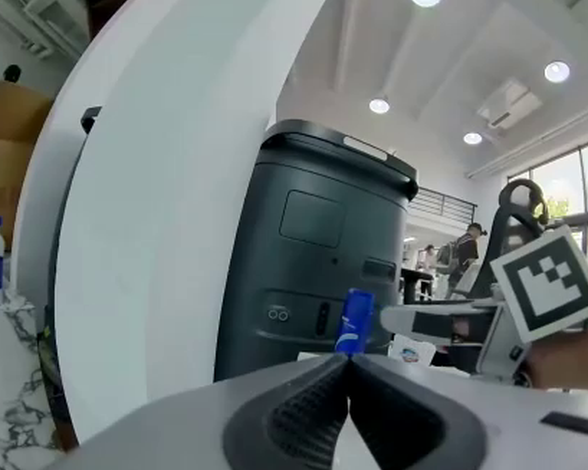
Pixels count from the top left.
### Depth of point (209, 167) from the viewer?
approx. 12.8 in

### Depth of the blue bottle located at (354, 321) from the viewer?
approx. 12.9 in

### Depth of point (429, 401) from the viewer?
approx. 2.0 in

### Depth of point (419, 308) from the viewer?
approx. 6.7 in

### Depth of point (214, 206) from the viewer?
approx. 14.7 in

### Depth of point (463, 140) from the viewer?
approx. 193.2 in

